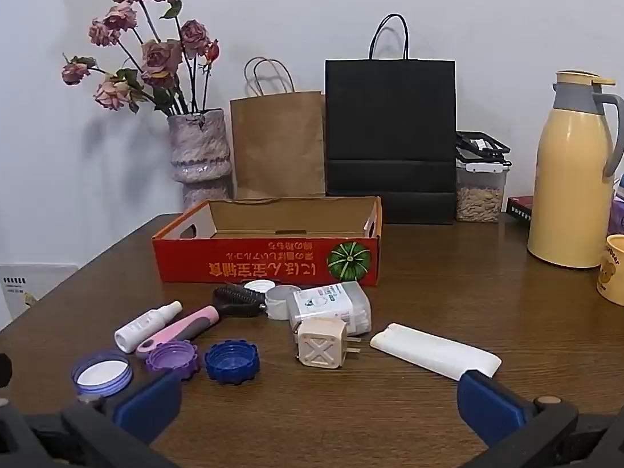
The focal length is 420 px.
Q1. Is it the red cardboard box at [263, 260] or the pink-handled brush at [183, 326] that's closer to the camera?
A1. pink-handled brush

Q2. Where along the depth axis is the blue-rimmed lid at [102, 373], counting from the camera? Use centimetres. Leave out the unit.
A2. 39.6

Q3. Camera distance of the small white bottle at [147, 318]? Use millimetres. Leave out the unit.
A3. 455

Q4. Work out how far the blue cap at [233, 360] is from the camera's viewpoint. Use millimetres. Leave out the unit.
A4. 403

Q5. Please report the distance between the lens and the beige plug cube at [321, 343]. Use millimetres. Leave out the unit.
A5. 399

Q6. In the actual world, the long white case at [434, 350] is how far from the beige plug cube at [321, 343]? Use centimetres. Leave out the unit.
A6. 11.0

